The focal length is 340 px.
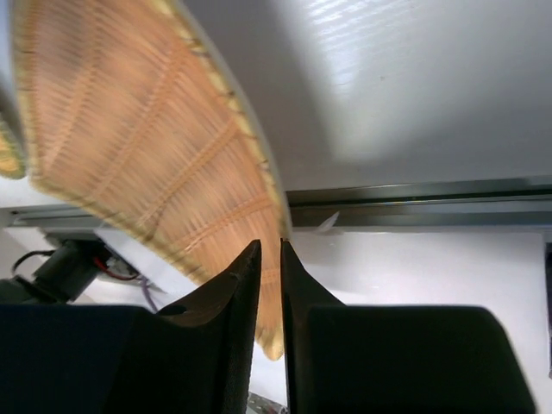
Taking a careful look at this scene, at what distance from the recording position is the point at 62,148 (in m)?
0.222

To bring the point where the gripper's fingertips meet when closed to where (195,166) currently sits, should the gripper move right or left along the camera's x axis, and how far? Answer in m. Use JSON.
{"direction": "left", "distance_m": 0.045}

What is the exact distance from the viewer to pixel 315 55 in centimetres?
13.2

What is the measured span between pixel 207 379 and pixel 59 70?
0.657 feet

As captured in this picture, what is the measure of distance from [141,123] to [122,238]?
0.213 m

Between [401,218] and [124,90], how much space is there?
0.161 metres

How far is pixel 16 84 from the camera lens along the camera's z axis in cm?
19.8

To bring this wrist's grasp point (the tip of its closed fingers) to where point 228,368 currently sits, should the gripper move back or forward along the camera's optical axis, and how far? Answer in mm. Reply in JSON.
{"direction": "back", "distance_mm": 76}

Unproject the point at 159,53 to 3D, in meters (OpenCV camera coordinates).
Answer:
(-0.058, -0.070, 0.155)

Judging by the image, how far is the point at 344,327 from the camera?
0.033 metres

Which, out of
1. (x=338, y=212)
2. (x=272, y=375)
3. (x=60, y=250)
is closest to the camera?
(x=338, y=212)

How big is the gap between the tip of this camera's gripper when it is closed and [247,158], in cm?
4.8

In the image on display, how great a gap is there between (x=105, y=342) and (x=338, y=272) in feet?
0.655

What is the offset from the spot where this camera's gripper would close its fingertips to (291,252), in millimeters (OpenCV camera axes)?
(9, -1, -20)

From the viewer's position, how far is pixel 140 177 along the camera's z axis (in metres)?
0.219

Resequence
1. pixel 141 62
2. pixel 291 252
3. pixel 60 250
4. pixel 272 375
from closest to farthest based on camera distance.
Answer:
pixel 291 252 < pixel 141 62 < pixel 60 250 < pixel 272 375

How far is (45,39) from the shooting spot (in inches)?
6.91

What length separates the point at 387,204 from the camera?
17.1 centimetres

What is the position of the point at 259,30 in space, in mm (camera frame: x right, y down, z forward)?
(-10, -70, 136)

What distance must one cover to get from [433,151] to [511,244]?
0.181 feet

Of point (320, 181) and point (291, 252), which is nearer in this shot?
point (291, 252)

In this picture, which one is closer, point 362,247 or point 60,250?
point 362,247

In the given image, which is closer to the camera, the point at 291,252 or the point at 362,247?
the point at 291,252

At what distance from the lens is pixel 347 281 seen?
22.6cm

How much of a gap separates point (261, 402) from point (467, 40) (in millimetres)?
742

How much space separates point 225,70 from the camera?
124 mm

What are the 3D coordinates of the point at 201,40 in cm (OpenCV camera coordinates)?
(-2.9, -5.8, 11.8)
